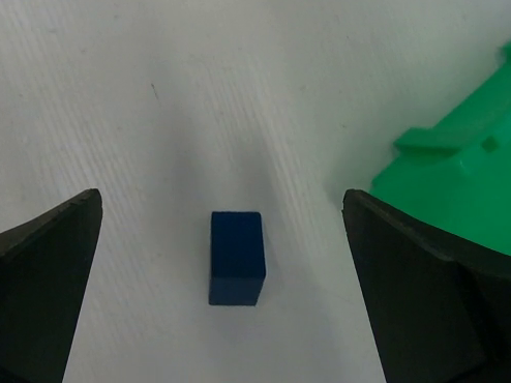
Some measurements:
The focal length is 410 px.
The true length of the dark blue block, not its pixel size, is 54 millimeters.
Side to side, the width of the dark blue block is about 28 millimeters.
